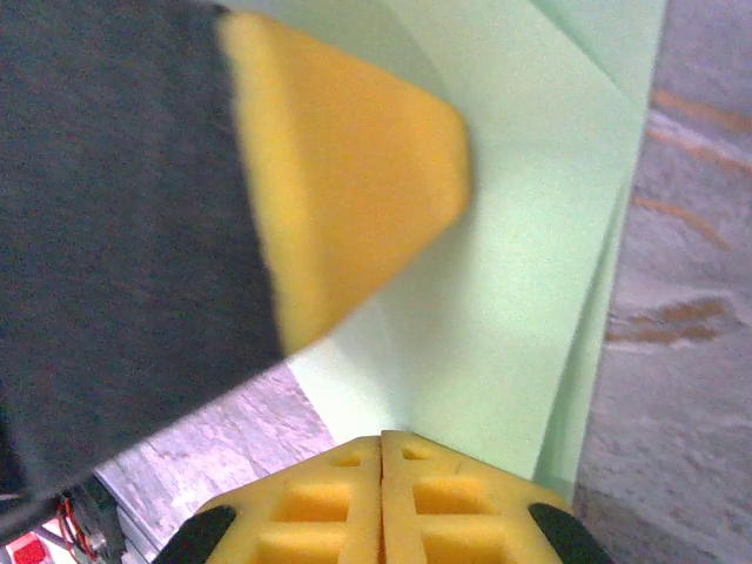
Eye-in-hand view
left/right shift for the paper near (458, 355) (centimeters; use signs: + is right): +1.4
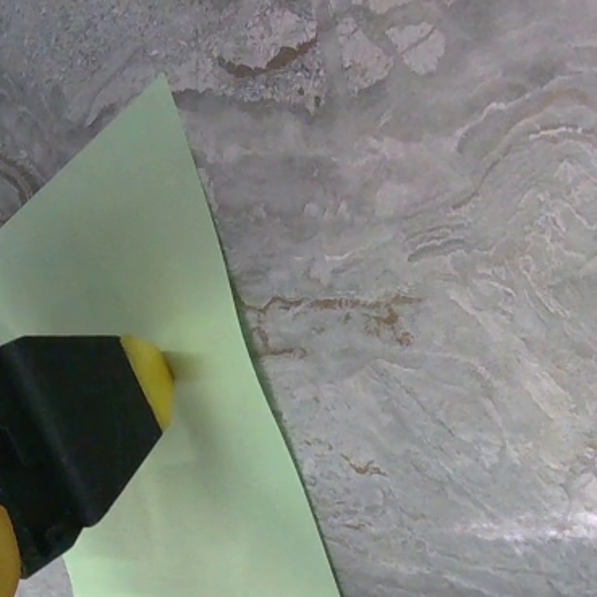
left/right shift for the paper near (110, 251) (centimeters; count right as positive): -8.5
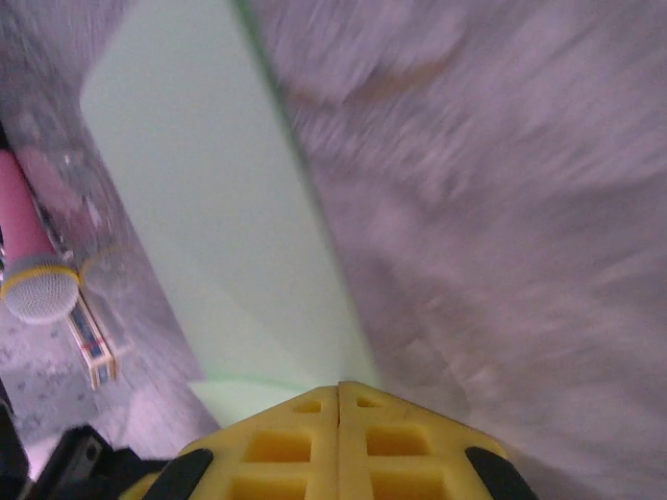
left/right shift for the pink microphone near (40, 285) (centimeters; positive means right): -22.6
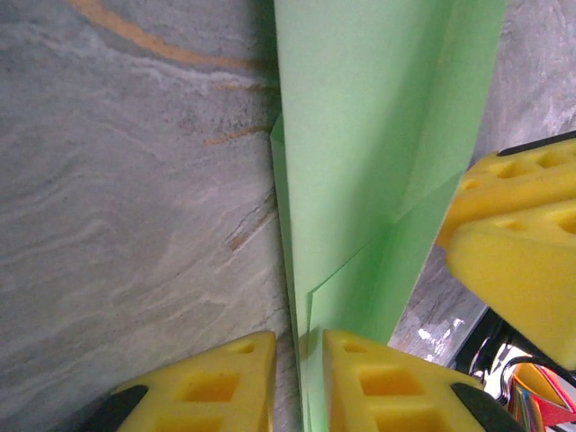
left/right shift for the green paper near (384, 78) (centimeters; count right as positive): +2.1
